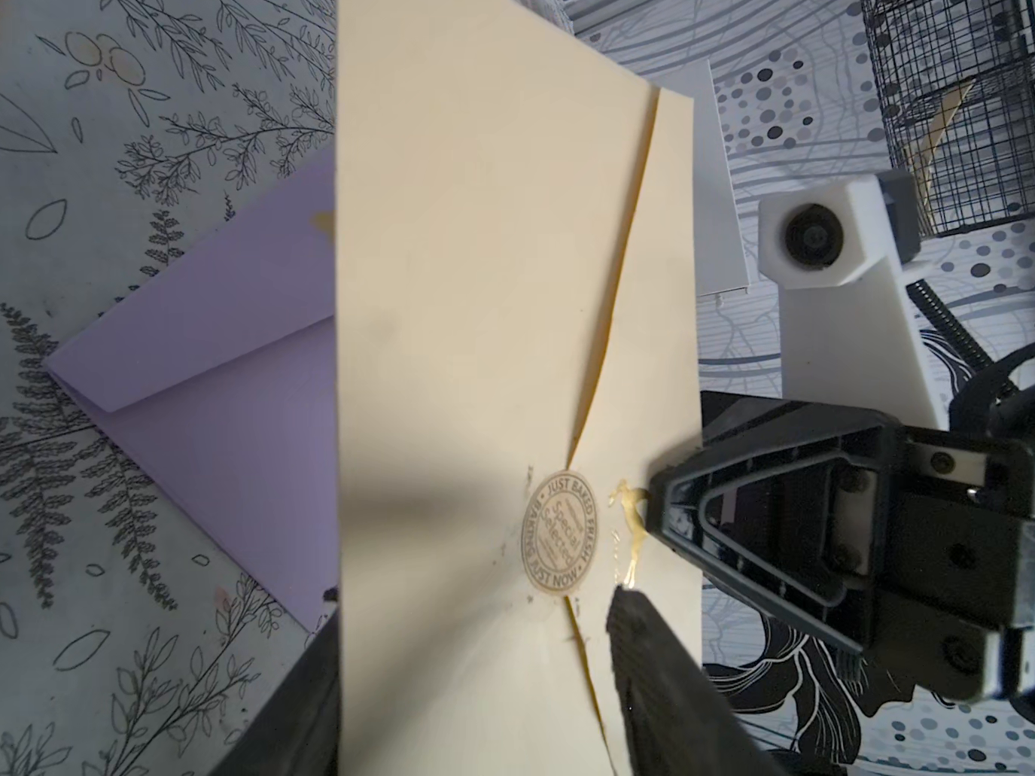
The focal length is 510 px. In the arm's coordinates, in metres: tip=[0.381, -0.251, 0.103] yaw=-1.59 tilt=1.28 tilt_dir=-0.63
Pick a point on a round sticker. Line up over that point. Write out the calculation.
Round sticker: at (561, 550)
Where the gripper would land: (475, 614)
Gap right in the picture ≈ 0.023 m
Gap up in the picture ≈ 0.010 m
Picture right, in the arm's axes = (cos(yaw), sin(yaw)) = (cos(-1.59), sin(-1.59)) = (-0.019, -1.000)
Picture up, in the arm's axes = (-sin(yaw), cos(yaw)) = (1.000, -0.019)
Move = gap right × picture right + gap up × picture up = 0.023 × (-0.019, -1.000) + 0.010 × (1.000, -0.019) = (0.010, -0.023) m
Target = tip + move = (0.381, -0.251) + (0.010, -0.023) = (0.391, -0.274) m
Distance to move = √(0.010² + (-0.023)²) = 0.025 m
Lined up before moving (within 0.02 m)? 0.025 ≥ 0.02, so no
